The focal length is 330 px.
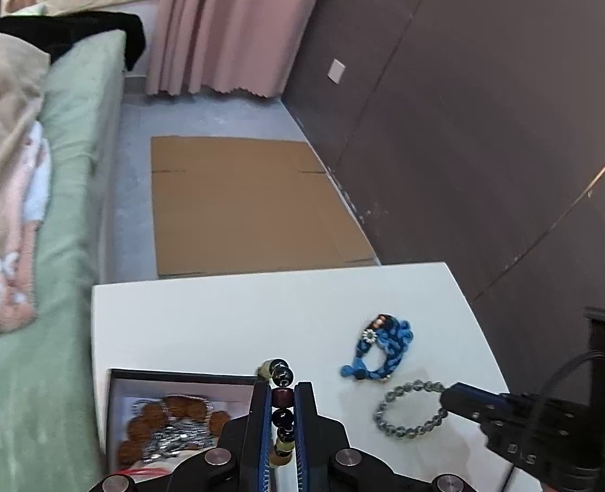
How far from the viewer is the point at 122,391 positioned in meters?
0.178

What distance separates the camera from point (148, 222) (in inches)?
35.38

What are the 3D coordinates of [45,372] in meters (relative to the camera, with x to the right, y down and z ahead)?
(-0.212, 0.094, 0.197)

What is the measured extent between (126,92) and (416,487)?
1.732m

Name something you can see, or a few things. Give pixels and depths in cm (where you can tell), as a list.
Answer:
- black jewelry box [116, 416]: 16.7 cm
- dark wall [520, 120]: 61.9 cm
- white table [223, 320]: 28.7 cm
- blue braided bracelet [376, 348]
- green sheet [7, 443]

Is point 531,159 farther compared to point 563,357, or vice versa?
point 531,159

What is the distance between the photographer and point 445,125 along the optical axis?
0.826 meters

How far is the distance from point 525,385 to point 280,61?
1.607 metres

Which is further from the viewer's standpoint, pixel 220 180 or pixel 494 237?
pixel 220 180

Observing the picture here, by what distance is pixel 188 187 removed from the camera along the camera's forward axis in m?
1.046

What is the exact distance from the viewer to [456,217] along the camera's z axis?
0.820 m

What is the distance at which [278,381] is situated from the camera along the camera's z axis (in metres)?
0.121

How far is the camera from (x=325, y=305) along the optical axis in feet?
1.100

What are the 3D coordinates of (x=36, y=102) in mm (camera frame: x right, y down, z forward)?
(-430, -271, 387)

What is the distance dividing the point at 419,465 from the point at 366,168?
1023 mm

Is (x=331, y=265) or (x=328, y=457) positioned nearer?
(x=328, y=457)

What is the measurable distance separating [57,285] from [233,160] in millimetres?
1030

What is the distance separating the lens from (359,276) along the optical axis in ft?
1.243
